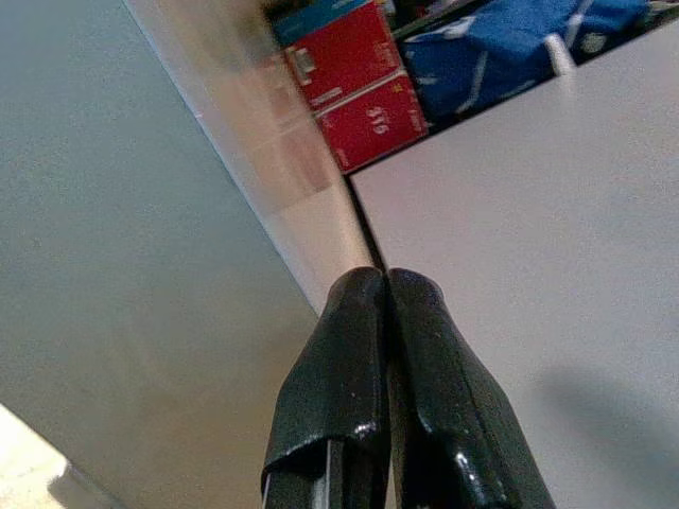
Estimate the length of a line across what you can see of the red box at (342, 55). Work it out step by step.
Actual span ~ 9.9 cm
Edges: (327, 26), (360, 89)
Span in the image = sqrt((360 - 327)**2 + (89 - 26)**2) = 71 px
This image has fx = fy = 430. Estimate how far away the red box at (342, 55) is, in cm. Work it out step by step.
Distance from the camera = focal length * actual span / span in the image = 430 * 9.9 / 71 = 60.0 cm
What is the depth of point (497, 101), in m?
0.669
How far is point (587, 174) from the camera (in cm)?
36.6
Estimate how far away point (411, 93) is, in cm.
66.1
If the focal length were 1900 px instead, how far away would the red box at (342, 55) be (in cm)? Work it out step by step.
Distance from the camera = focal length * actual span / span in the image = 1900 * 9.9 / 71 = 264.9 cm
